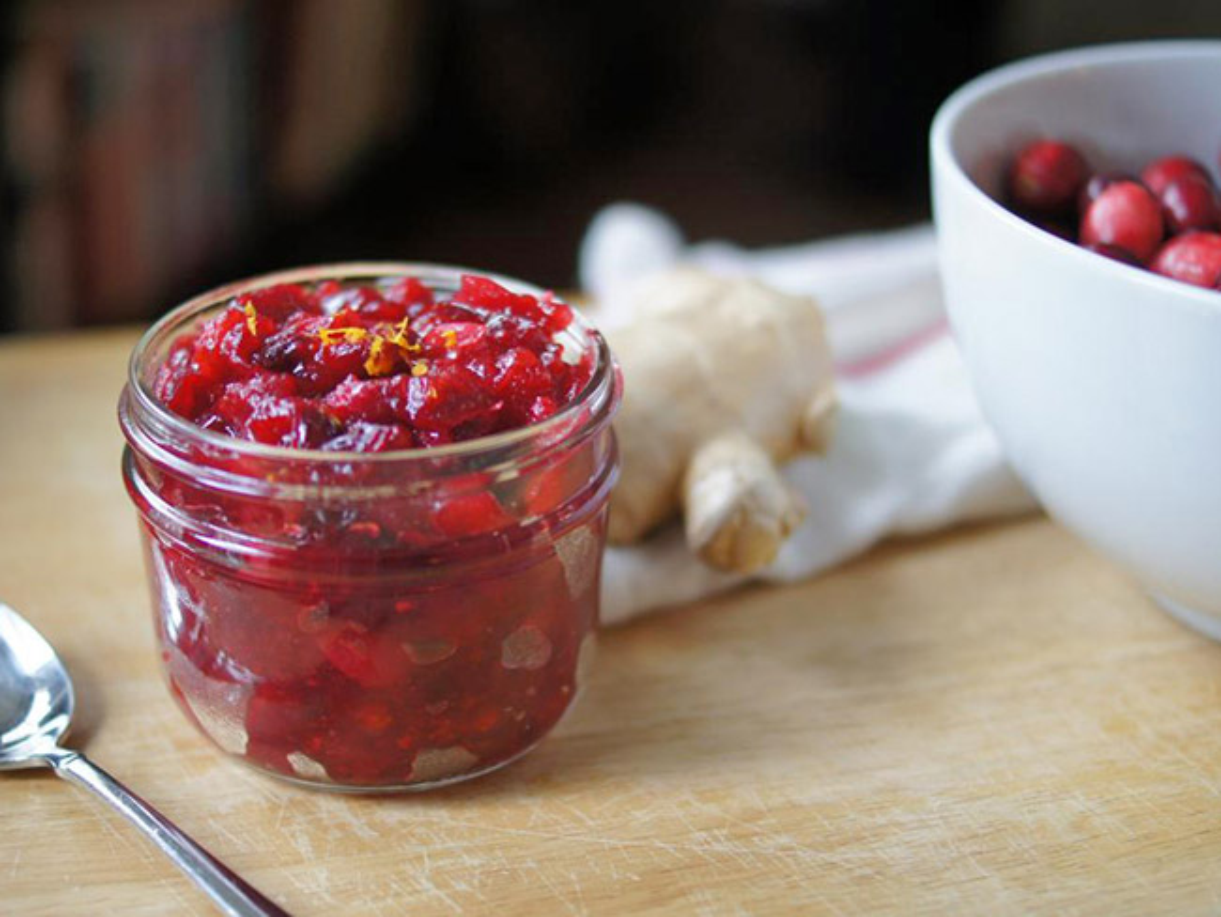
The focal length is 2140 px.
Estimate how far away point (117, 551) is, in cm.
40.7
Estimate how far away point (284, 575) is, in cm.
31.9
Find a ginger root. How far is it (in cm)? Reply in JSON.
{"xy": [716, 412], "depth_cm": 39.9}
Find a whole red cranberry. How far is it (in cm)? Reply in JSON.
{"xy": [1124, 220], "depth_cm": 37.5}
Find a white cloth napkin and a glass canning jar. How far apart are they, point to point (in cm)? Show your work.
White cloth napkin: pixel (878, 384), depth ≈ 46.6 cm
Glass canning jar: pixel (370, 575), depth ≈ 31.7 cm
Difference across the image ≈ 9.9 cm
Depth difference = 46.6 - 31.7 = 14.9 cm
Distance = √(difference across the image² + depth difference²) = √(9.9² + 14.9²) = 17.9 cm
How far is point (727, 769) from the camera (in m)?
0.349
